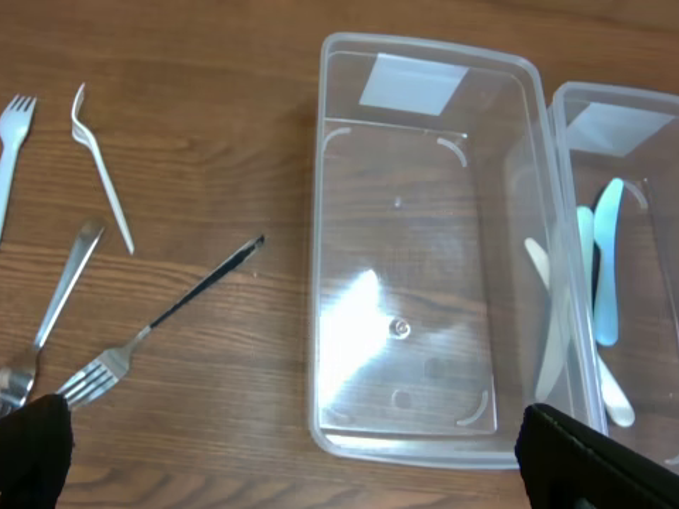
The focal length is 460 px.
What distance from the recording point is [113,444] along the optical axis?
321 mm

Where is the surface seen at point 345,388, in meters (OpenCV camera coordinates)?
(0.004, 0.108, 0.374)

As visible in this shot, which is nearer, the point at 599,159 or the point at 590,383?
the point at 590,383

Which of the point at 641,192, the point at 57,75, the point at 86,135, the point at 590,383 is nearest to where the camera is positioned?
the point at 590,383

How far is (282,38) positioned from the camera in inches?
18.94

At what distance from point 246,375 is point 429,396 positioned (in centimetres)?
15.1

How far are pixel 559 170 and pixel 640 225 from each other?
19.0 centimetres

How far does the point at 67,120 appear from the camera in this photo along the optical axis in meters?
0.398

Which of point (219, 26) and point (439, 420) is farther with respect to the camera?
point (219, 26)

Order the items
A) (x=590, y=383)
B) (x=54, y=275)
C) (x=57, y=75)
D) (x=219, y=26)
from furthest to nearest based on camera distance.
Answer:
(x=219, y=26) > (x=57, y=75) > (x=54, y=275) > (x=590, y=383)

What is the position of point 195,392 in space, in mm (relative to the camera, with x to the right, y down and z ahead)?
(-111, 107, 346)

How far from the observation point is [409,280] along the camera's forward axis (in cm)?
41.9

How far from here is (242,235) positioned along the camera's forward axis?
1.305ft

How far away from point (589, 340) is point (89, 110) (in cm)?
45.2

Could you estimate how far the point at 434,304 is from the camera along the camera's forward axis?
41.6cm

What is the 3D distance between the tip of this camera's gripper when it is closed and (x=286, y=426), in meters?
0.279

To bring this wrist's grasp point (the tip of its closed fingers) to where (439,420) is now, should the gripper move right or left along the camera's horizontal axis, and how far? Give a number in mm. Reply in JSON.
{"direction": "right", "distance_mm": 90}

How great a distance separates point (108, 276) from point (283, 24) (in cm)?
32.1

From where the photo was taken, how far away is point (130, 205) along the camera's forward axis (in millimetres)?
384

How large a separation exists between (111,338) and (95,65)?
267 mm

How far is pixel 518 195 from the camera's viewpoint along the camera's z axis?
427 mm

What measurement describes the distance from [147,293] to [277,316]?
0.355 feet

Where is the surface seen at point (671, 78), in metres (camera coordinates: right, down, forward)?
(0.393, -0.210, 0.582)

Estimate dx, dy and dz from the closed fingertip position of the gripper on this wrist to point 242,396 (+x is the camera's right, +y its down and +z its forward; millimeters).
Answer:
(-66, 77, 259)

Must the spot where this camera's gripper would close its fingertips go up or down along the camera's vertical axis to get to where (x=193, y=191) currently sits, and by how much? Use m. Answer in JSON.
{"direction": "up", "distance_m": 0.090}

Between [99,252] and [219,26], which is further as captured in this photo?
[219,26]

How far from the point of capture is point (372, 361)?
38.6 centimetres
